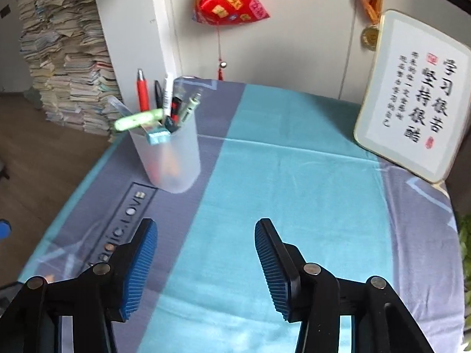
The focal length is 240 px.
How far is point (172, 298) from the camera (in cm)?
20.5
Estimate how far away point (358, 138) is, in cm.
32.2
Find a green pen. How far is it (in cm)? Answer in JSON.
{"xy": [128, 123], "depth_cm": 23.7}
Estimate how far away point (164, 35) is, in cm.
64.3
